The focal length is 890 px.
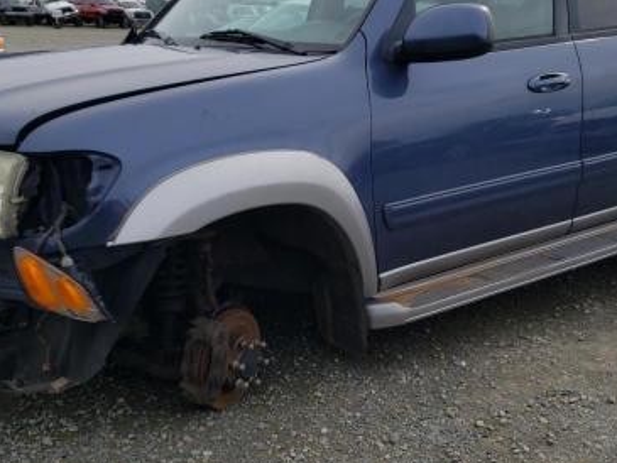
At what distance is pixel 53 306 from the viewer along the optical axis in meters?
2.58

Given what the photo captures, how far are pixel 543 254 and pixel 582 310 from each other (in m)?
0.64

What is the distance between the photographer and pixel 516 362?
3.66 meters

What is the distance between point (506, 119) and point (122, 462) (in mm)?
1883

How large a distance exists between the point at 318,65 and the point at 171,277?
88 centimetres

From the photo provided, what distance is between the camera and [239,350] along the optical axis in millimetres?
3030

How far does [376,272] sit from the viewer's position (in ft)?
10.6

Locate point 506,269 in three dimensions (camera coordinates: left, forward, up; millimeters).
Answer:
(-814, 3646, -156)

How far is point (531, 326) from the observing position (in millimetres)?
4041

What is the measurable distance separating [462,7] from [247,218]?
1.06m

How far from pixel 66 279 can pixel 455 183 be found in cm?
151

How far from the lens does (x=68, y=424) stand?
10.1 ft

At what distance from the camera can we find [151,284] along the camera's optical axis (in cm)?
300

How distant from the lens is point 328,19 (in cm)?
333

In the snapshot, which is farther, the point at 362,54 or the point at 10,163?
the point at 362,54

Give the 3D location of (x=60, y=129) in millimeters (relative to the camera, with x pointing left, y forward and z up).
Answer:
(716, 2573, 296)

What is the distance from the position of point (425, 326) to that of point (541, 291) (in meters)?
0.87

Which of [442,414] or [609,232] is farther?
[609,232]

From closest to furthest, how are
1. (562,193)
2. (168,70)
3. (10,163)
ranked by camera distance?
(10,163)
(168,70)
(562,193)

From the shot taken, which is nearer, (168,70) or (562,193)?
(168,70)

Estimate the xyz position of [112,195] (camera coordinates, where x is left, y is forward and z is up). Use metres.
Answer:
(0.56, 2.55, 0.10)

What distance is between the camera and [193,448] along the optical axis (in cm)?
295

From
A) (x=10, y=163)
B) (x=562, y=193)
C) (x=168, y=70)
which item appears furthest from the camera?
(x=562, y=193)
